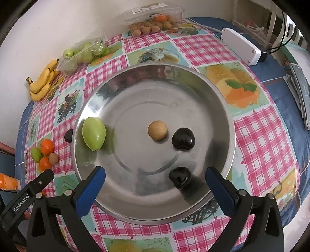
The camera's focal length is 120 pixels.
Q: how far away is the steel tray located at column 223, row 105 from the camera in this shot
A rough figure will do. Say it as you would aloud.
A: thirteen centimetres
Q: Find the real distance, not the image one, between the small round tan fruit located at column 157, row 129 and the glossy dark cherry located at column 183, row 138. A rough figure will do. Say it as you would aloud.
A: three centimetres
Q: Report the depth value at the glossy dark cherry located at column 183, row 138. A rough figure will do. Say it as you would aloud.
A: fourteen centimetres
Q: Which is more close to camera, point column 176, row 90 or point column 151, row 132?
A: point column 151, row 132
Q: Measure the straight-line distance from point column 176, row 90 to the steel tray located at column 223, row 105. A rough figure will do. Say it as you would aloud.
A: eight centimetres
